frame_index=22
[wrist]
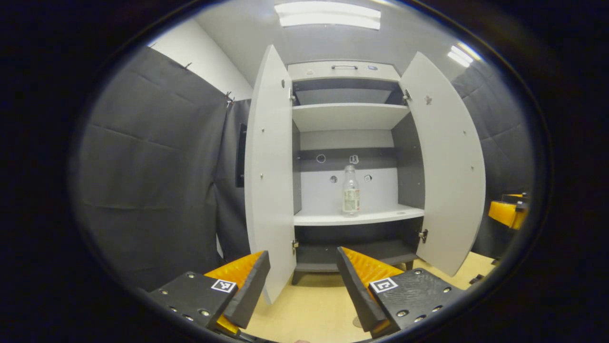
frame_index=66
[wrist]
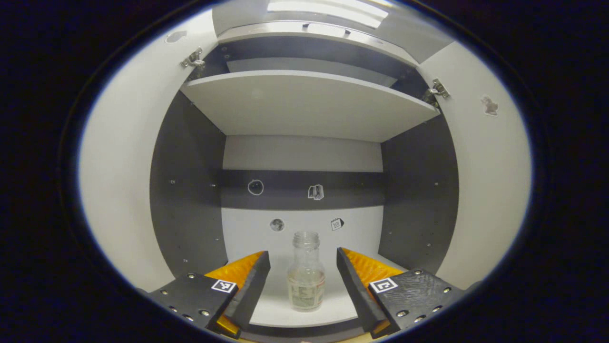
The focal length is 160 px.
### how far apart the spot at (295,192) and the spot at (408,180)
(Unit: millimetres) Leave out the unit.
315

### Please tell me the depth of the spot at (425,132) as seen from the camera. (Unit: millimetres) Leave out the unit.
269

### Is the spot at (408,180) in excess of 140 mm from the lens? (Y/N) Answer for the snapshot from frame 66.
Y

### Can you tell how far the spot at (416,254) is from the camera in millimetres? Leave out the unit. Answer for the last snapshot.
249

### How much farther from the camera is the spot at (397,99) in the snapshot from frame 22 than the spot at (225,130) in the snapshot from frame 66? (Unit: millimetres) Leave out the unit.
168

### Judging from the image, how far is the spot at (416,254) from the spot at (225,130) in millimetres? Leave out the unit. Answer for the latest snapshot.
635

